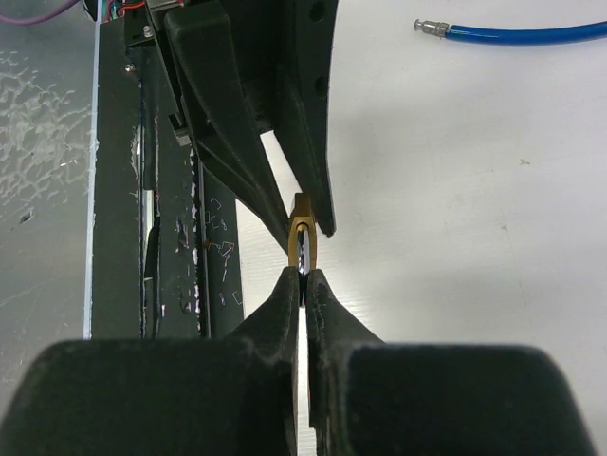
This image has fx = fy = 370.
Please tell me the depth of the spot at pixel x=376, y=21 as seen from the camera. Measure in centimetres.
Maybe 38.2 centimetres.
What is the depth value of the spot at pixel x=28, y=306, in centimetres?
Depth: 39.4 centimetres.
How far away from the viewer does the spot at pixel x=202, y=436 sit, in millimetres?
Around 30 millimetres.
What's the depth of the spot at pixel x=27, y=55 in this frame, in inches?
Depth: 19.0 inches.
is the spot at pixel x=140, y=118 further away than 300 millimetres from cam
Yes.
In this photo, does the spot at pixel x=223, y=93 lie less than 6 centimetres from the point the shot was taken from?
No.
